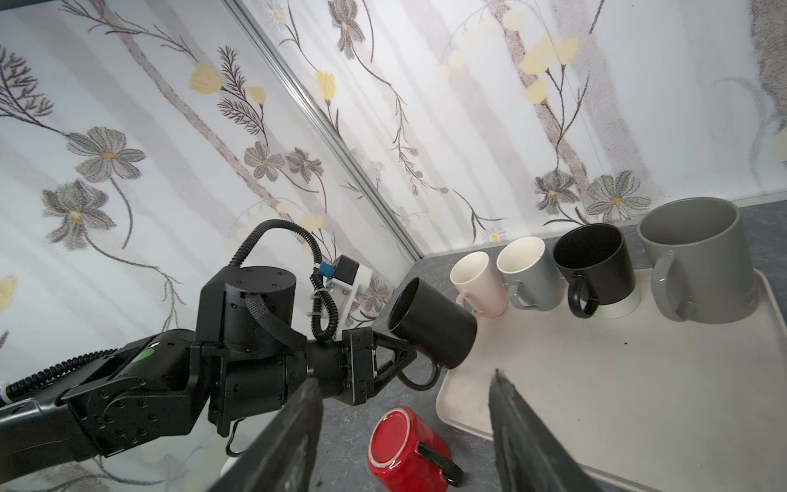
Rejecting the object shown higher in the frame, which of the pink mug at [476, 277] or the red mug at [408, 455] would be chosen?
the red mug
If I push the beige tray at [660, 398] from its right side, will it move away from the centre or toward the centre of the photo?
toward the centre
